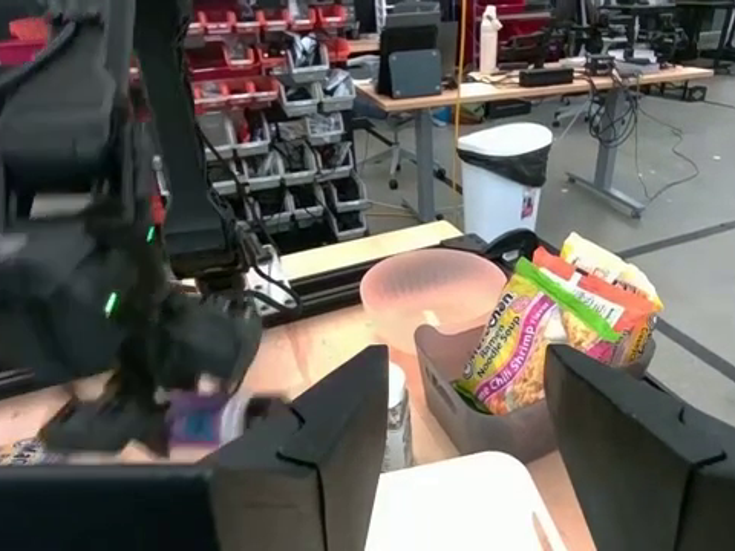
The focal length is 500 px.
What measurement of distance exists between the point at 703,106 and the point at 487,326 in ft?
18.38

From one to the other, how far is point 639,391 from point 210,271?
55.8 cm

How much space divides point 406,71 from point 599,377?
2.22 metres

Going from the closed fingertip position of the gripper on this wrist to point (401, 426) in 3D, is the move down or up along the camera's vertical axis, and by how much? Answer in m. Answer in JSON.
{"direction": "down", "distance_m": 0.098}

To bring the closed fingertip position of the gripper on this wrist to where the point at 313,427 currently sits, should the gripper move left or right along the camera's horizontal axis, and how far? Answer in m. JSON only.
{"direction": "left", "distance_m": 0.029}

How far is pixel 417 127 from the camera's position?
8.066 feet

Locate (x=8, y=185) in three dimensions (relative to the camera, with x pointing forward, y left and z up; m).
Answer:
(0.312, 0.211, 0.053)

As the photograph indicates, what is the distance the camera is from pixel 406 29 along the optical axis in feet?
6.77

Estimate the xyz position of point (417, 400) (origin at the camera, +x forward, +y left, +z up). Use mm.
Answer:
(507, -53, -129)

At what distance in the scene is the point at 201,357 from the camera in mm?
381

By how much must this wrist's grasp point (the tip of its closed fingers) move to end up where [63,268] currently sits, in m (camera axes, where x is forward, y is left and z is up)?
(0.171, 0.183, 0.023)

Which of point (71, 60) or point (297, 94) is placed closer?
point (71, 60)

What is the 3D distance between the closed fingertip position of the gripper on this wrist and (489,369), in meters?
0.37

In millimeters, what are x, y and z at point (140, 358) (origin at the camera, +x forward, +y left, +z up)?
(369, 161, -60)

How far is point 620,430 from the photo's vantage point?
7.0 cm

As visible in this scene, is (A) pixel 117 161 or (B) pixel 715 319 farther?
(B) pixel 715 319

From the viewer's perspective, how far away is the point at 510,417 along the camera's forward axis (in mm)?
382

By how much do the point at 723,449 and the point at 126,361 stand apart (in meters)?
0.38

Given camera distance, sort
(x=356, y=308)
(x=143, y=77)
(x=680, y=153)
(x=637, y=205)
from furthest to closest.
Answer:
1. (x=680, y=153)
2. (x=637, y=205)
3. (x=356, y=308)
4. (x=143, y=77)

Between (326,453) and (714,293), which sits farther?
(714,293)

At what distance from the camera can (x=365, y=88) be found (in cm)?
224.2

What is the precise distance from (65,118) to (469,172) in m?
2.01

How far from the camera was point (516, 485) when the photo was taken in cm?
33.0

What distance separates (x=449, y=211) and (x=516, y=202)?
0.74m

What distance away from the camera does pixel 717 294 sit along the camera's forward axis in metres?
2.00

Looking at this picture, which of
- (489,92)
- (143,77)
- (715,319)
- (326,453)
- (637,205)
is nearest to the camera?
(326,453)

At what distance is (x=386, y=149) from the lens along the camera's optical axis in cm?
377.6
